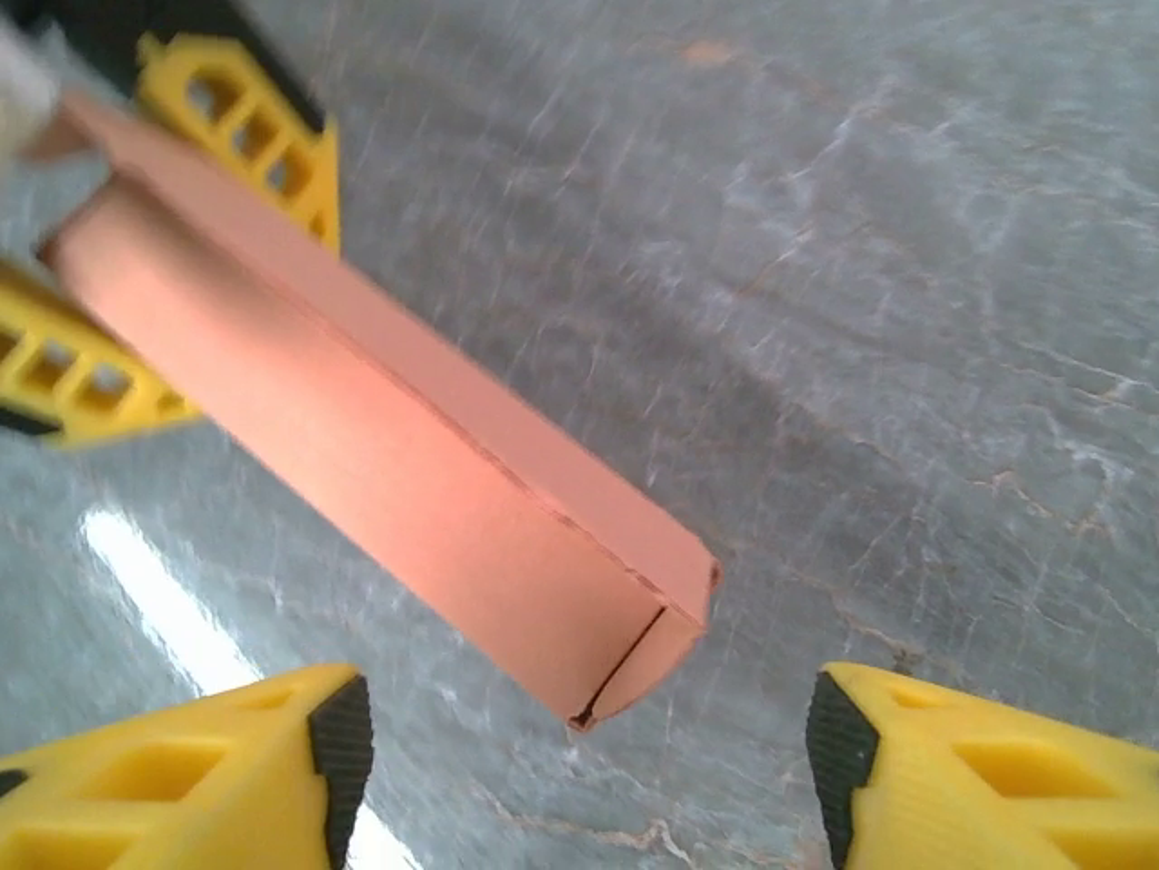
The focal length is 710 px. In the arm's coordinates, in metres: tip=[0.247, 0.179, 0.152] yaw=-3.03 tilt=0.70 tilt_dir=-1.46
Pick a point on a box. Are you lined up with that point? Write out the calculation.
Box: pixel (390, 455)
Going straight down, the gripper lands at: (590, 678)
Error right in the picture ~ -0.036 m
Error up in the picture ~ 0.037 m
Picture right, in the arm's axes = (cos(yaw), sin(yaw)) = (cos(-3.03), sin(-3.03)) = (-0.994, -0.111)
Picture up, in the arm's axes = (-sin(yaw), cos(yaw)) = (0.111, -0.994)
Move = error right * picture right + error up * picture up = -0.036 * (-0.994, -0.111) + 0.037 * (0.111, -0.994) = (0.040, -0.033) m
New position = tip + move = (0.247, 0.179) + (0.040, -0.033) = (0.287, 0.146) m
Length of the move = sqrt(0.040**2 + (-0.033)**2) = 0.052 m
Lined up (within 0.02 m)? 0.052 >= 0.02, so no
